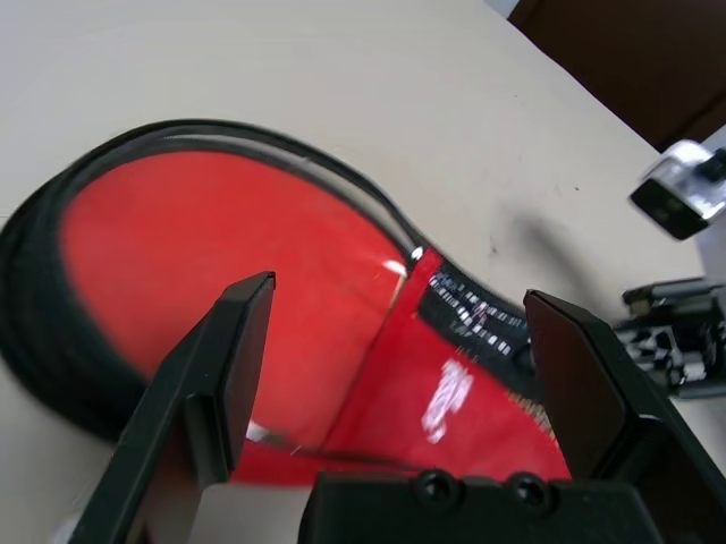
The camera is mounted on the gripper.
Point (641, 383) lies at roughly 8.5 cm from the camera.
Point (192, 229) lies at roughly 20.8 cm from the camera.
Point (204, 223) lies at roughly 21.3 cm from the camera.
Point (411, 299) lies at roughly 24.3 cm from the camera.
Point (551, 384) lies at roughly 11.1 cm from the camera.
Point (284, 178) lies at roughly 24.7 cm from the camera.
